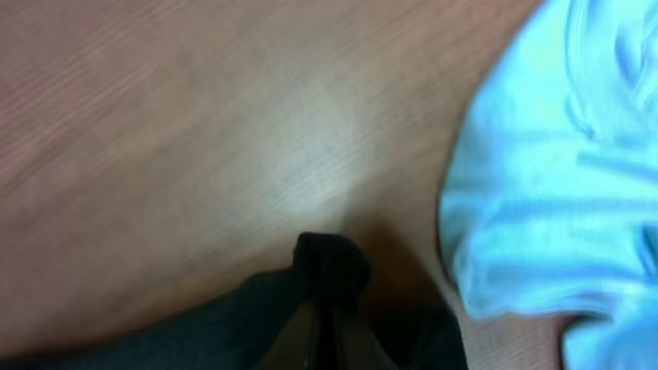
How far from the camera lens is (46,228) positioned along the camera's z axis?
21.6 cm

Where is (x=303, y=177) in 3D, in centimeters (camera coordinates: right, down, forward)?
(-1.3, -0.4, 20.0)

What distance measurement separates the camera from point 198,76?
0.21m

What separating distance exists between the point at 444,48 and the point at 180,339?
23.7cm

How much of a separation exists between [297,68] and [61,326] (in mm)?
226

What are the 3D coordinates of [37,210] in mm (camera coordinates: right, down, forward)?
(-190, 17, 217)

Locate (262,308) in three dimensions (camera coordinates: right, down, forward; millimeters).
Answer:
(-38, 75, 200)

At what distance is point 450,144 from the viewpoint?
19.1 cm

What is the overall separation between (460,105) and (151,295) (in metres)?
0.22

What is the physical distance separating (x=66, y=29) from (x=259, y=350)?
24.0 cm

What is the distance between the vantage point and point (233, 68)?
20.4cm

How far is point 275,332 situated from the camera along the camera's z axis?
0.660ft

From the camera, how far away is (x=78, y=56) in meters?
0.21

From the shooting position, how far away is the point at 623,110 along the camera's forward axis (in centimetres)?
17.5

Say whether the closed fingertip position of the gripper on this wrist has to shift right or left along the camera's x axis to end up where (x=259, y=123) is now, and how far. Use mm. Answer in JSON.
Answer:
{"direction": "left", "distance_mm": 40}

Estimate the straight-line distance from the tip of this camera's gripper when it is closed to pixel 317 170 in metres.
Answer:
0.11

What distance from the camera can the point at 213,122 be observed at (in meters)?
0.20

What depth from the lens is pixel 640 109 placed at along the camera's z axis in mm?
173

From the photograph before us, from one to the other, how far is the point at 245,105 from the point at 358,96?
0.225ft

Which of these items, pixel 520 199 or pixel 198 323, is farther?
pixel 198 323

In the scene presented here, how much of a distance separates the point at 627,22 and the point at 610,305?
149 millimetres

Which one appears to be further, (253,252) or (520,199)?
(253,252)

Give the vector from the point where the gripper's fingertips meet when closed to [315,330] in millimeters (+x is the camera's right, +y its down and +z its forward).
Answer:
(-2, -5, -28)

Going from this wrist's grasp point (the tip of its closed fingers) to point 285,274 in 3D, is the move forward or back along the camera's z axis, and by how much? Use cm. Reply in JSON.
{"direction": "forward", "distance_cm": 10.5}
